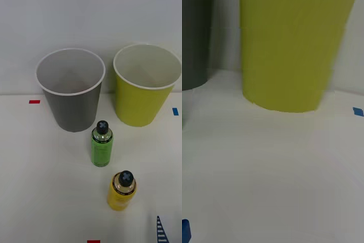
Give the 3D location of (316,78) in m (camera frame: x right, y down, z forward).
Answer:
(0.075, -0.073, 0.437)

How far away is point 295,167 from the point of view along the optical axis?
30.9 centimetres

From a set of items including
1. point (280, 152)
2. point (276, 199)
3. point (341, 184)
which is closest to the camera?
point (276, 199)

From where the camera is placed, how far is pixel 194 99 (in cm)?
44.9

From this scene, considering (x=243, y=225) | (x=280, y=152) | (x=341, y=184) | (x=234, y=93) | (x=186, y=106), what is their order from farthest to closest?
(x=234, y=93) > (x=186, y=106) > (x=280, y=152) > (x=341, y=184) > (x=243, y=225)

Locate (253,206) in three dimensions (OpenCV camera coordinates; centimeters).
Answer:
(-2.0, 8.5, 24.4)

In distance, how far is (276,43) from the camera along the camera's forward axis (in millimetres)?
396

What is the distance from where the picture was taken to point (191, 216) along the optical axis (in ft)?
0.73

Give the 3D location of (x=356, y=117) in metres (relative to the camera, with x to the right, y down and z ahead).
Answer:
(0.158, -0.007, 0.470)

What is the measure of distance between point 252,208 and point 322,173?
10.5 centimetres

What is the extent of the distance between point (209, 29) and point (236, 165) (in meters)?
0.29

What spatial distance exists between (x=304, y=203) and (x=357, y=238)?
0.204ft

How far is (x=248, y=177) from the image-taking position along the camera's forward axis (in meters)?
0.28

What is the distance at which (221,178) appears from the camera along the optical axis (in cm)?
27.4

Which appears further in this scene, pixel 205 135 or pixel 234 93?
pixel 234 93

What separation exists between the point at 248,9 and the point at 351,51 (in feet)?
0.84

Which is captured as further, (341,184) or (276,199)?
(341,184)

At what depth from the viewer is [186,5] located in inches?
16.21

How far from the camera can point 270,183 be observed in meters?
0.28

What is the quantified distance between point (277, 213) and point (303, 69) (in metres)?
0.25

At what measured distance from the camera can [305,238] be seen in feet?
0.71

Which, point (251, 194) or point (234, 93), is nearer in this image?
point (251, 194)

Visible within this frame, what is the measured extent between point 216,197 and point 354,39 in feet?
1.46
